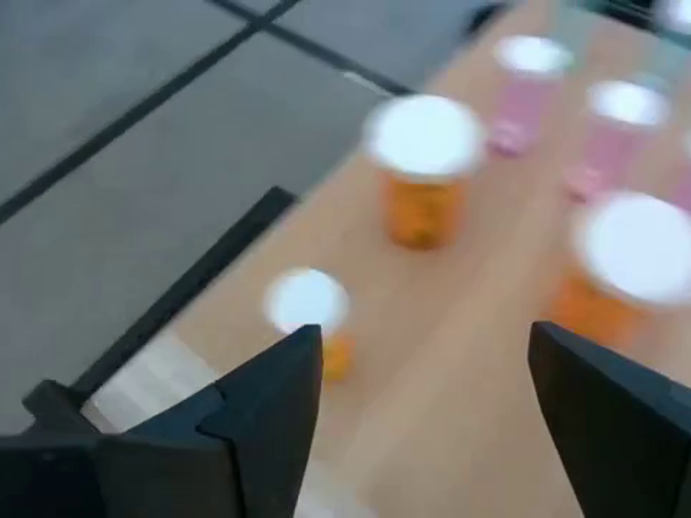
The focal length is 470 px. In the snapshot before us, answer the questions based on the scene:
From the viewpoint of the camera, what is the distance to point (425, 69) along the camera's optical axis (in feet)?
5.64

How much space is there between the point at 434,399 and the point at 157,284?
129.1cm

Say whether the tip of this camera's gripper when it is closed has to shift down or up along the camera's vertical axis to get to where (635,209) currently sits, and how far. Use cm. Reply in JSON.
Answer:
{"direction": "up", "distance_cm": 3.9}

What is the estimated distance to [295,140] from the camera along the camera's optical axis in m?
1.59

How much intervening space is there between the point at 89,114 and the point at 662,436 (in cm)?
201.8

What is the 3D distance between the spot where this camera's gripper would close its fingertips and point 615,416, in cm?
4.6

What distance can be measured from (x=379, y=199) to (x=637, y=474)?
0.21 m

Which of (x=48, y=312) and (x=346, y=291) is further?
(x=48, y=312)

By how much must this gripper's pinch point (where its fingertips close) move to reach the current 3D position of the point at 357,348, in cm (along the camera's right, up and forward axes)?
(-1.3, -2.2, 10.9)

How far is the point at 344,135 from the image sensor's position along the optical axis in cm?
158.6

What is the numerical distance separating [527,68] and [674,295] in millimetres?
128

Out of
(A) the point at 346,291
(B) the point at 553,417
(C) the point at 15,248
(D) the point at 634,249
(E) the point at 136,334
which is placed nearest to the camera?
(B) the point at 553,417

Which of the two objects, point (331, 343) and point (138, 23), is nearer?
point (331, 343)

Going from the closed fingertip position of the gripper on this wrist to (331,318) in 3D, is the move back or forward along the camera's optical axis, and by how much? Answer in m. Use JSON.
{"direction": "forward", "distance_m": 0.053}

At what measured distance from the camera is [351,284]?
234 millimetres

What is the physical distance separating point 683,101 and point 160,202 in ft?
4.81

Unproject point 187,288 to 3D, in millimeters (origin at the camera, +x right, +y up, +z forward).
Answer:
(-234, -44, 716)

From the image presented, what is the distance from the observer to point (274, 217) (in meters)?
0.76

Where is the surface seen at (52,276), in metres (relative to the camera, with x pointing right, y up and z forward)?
(-0.842, -0.052, 1.408)

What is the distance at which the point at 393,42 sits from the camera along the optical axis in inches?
71.25

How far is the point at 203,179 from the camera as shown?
1544 millimetres

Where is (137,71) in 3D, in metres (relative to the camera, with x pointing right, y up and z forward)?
(-0.793, 0.721, 1.852)

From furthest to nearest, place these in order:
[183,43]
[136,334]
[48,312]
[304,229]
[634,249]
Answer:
[183,43] > [48,312] > [136,334] > [304,229] > [634,249]

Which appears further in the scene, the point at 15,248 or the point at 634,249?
the point at 15,248

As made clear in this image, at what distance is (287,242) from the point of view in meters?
0.25

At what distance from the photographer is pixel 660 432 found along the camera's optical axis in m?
0.06

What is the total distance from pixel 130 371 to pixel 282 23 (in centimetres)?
199.1
